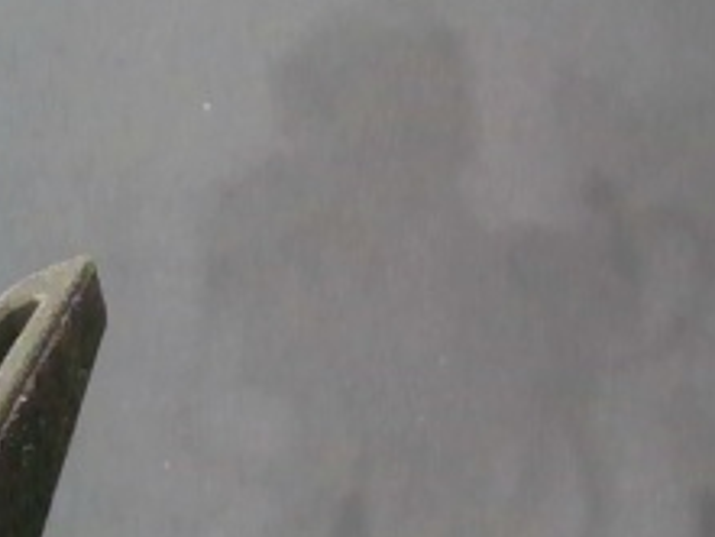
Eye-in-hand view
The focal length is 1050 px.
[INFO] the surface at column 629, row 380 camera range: 31 cm
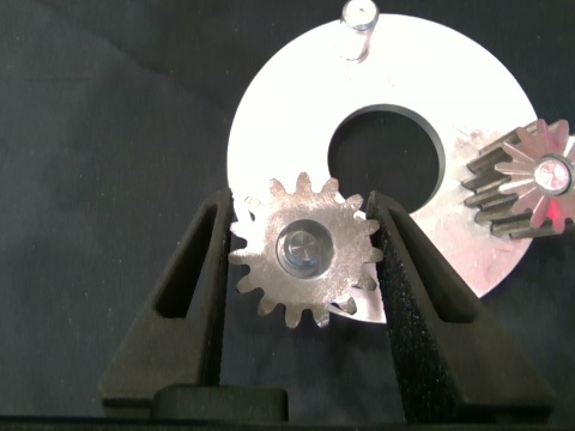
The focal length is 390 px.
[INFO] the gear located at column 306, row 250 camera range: 10 cm
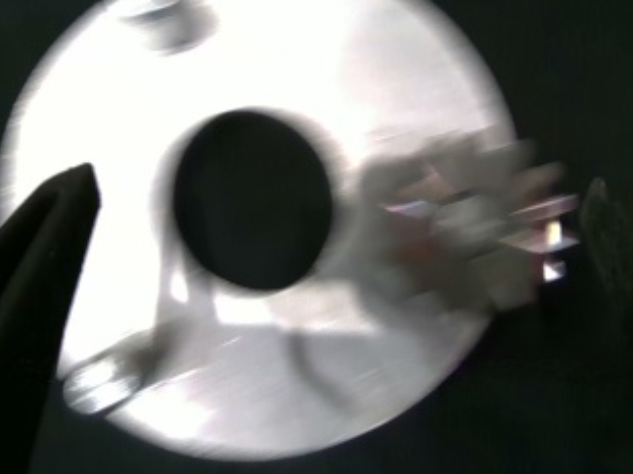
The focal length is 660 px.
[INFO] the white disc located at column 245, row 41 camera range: 17 cm
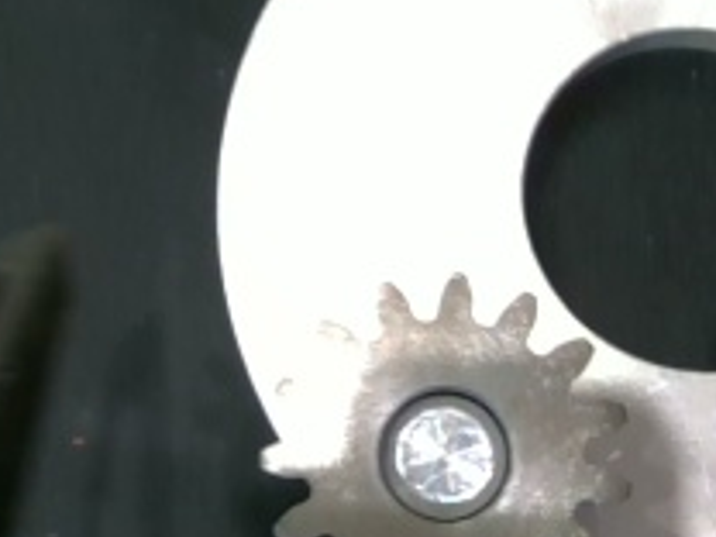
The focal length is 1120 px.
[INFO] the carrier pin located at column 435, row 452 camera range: 14 cm
